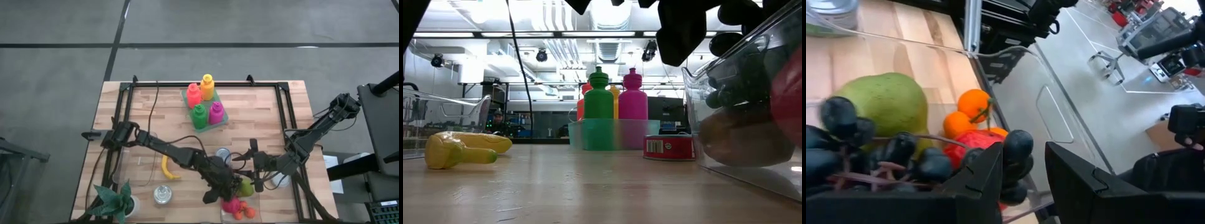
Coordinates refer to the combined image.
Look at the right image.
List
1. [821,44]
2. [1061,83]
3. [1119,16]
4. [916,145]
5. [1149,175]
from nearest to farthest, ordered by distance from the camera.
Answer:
[916,145], [821,44], [1149,175], [1061,83], [1119,16]

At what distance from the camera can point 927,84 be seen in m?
0.27

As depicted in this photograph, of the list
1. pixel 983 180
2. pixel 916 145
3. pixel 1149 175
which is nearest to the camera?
pixel 983 180

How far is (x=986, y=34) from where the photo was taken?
0.47m

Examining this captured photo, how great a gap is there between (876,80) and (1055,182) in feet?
0.49

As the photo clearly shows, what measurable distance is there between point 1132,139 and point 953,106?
2680mm

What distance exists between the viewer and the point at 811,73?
8.06 inches

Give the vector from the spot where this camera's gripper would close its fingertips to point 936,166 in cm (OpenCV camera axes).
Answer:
(-5.4, 1.3, 1.6)

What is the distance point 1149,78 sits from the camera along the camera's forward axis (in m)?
4.09

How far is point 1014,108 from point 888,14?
0.798 ft

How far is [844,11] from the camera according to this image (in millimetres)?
225

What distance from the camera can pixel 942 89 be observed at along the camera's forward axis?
283mm

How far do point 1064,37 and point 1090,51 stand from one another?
0.56m

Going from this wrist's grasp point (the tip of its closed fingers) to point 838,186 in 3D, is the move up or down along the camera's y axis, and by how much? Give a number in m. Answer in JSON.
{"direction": "down", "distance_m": 0.021}

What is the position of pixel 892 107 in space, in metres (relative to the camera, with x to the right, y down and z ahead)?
(-0.087, -0.005, 0.152)

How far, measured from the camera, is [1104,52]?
11.046ft

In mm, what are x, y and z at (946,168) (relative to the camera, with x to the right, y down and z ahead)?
(-38, 35, 129)

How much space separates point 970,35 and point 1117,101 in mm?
2913

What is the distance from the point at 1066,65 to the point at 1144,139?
4.517ft

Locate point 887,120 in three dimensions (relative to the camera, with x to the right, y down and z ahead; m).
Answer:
(-0.089, 0.005, 0.150)

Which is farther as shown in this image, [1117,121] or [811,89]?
[1117,121]

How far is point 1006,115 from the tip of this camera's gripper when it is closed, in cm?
21.1

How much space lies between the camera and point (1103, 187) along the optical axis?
0.06 m

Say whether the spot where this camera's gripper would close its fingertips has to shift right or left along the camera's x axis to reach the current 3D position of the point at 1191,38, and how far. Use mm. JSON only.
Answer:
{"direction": "right", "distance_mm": 357}

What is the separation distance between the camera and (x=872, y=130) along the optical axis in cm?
13.3

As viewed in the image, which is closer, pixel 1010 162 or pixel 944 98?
pixel 1010 162

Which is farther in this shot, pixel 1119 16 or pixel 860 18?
pixel 1119 16
